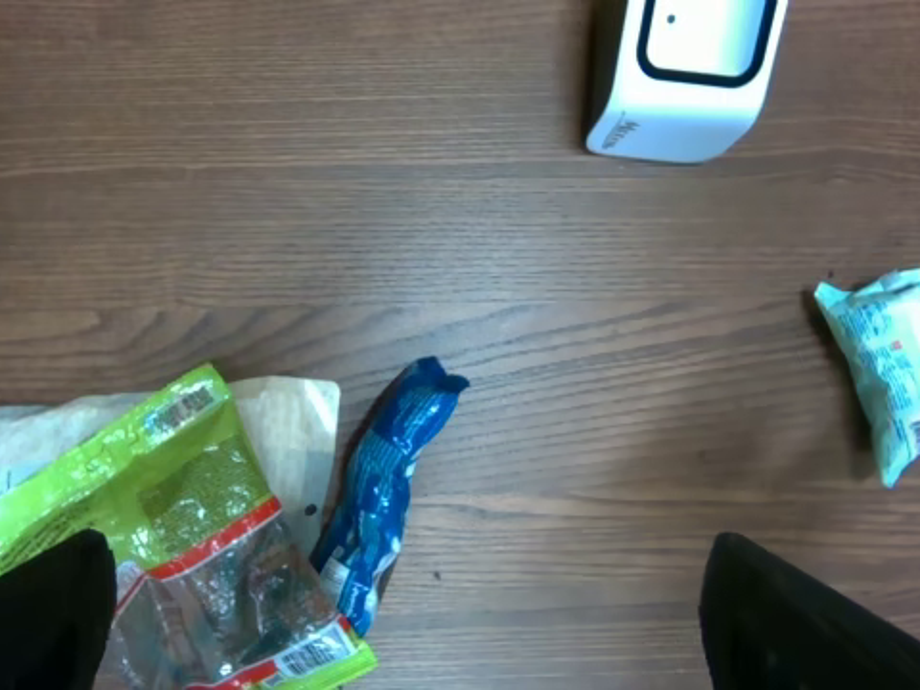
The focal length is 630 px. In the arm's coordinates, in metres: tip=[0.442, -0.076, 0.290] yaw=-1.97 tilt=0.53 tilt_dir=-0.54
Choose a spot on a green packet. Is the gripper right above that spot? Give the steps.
Green packet: at (148, 489)
Going straight down, the gripper lands at: (358, 432)
Offset right in the picture ≈ -0.107 m
Offset up in the picture ≈ -0.026 m
Picture right, in the arm's axes = (cos(yaw), sin(yaw)) = (cos(-1.97), sin(-1.97)) = (-0.389, -0.921)
Picture up, in the arm's axes = (-sin(yaw), cos(yaw)) = (0.921, -0.389)
Move = offset right × picture right + offset up × picture up = -0.107 × (-0.389, -0.921) + (-0.026) × (0.921, -0.389) = (0.018, 0.109) m
Goal = tip + move = (0.442, -0.076) + (0.018, 0.109) = (0.460, 0.033) m
Distance to move = √(0.018² + 0.109²) = 0.110 m
Lined up (within 0.02 m)? 0.110 ≥ 0.02, so no
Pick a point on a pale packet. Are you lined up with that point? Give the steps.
Pale packet: at (286, 426)
Going straight down, the gripper lands at: (358, 432)
Offset right in the picture ≈ -0.043 m
Offset up in the picture ≈ 0.005 m
Picture right, in the arm's axes = (cos(yaw), sin(yaw)) = (cos(-1.97), sin(-1.97)) = (-0.389, -0.921)
Picture up, in the arm's axes = (-sin(yaw), cos(yaw)) = (0.921, -0.389)
Move = offset right × picture right + offset up × picture up = -0.043 × (-0.389, -0.921) + 0.005 × (0.921, -0.389) = (0.021, 0.038) m
Goal = tip + move = (0.442, -0.076) + (0.021, 0.038) = (0.463, -0.038) m
Distance to move = √(0.021² + 0.038²) = 0.043 m
Lined up (within 0.02 m)? 0.043 ≥ 0.02, so no
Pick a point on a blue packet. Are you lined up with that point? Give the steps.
Blue packet: at (386, 480)
Going straight down, the gripper lands at: (358, 432)
Offset right in the picture ≈ 0.015 m
Offset up in the picture ≈ -0.024 m
Picture right, in the arm's axes = (cos(yaw), sin(yaw)) = (cos(-1.97), sin(-1.97)) = (-0.389, -0.921)
Picture up, in the arm's axes = (-sin(yaw), cos(yaw)) = (0.921, -0.389)
Move = offset right × picture right + offset up × picture up = 0.015 × (-0.389, -0.921) + (-0.024) × (0.921, -0.389) = (-0.028, -0.004) m
Goal = tip + move = (0.442, -0.076) + (-0.028, -0.004) = (0.414, -0.080) m
Distance to move = √((-0.028)² + (-0.004)²) = 0.028 m
Lined up (within 0.02 m)? 0.028 ≥ 0.02, so no
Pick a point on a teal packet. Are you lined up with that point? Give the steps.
Teal packet: at (911, 368)
Going straight down, the gripper lands at: (358, 432)
Offset right in the picture ≈ 0.327 m
Offset up in the picture ≈ 0.043 m
Picture right, in the arm's axes = (cos(yaw), sin(yaw)) = (cos(-1.97), sin(-1.97)) = (-0.389, -0.921)
Picture up, in the arm's axes = (-sin(yaw), cos(yaw)) = (0.921, -0.389)
Move = offset right × picture right + offset up × picture up = 0.327 × (-0.389, -0.921) + 0.043 × (0.921, -0.389) = (-0.088, -0.318) m
Goal = tip + move = (0.442, -0.076) + (-0.088, -0.318) = (0.354, -0.394) m
Distance to move = √((-0.088)² + (-0.318)²) = 0.330 m
Lined up (within 0.02 m)? 0.330 ≥ 0.02, so no
